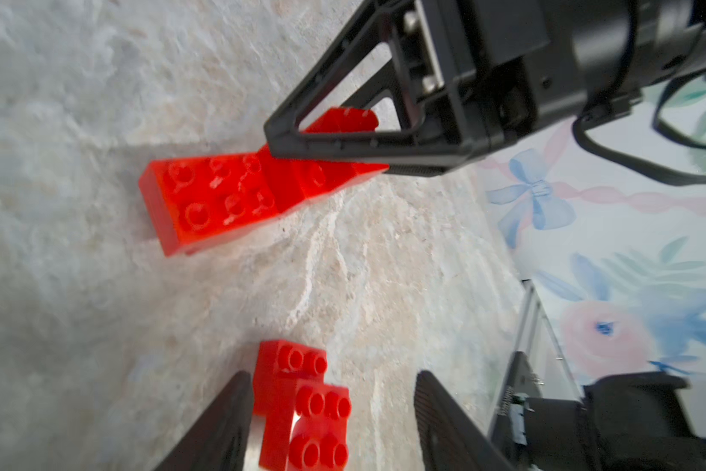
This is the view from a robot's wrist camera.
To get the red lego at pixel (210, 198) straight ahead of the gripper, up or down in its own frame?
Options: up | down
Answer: up
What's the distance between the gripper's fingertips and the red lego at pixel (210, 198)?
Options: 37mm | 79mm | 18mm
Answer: 79mm
